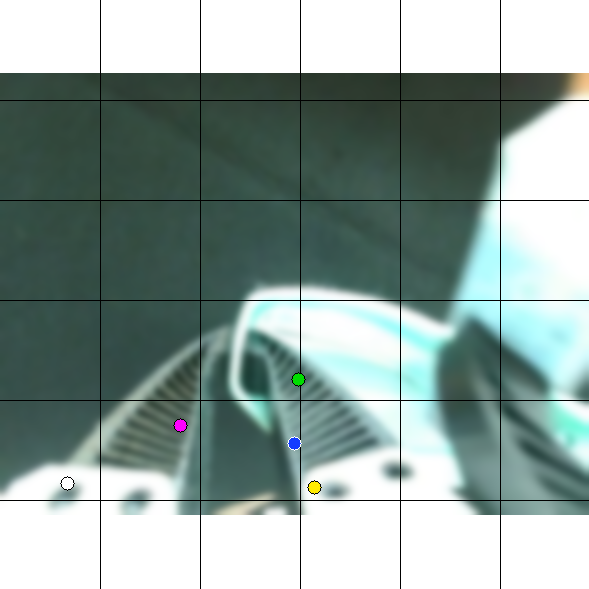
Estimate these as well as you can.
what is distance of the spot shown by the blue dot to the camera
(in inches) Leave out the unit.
3.5
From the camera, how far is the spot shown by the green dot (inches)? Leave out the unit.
4.3
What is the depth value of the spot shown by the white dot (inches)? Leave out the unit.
2.8
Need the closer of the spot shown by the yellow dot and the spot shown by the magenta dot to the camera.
spot shown by the yellow dot
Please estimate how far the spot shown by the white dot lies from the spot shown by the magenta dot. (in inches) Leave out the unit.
1.0
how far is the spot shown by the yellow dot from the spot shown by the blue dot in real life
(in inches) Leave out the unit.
0.6
